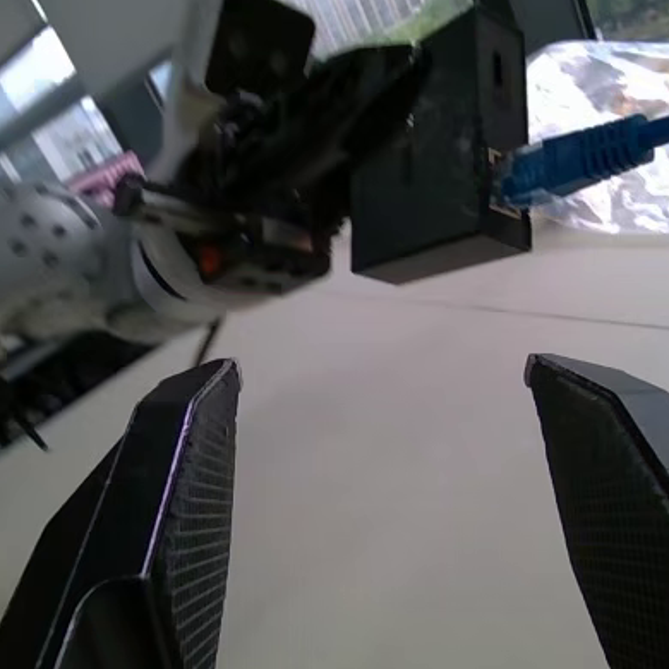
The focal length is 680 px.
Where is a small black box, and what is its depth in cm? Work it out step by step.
Position in the image: (426, 220)
Edge pixels: (433, 35), (442, 271)
Apparent size = sqrt((442 - 433)^2 + (271 - 35)^2) = 236 px
Actual size: about 5.4 cm
Distance = focal length * actual size / apparent size = 680 * 5.4 / 236 = 15.6 cm
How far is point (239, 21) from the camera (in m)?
0.22
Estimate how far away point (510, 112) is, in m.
0.15
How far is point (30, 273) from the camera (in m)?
0.25
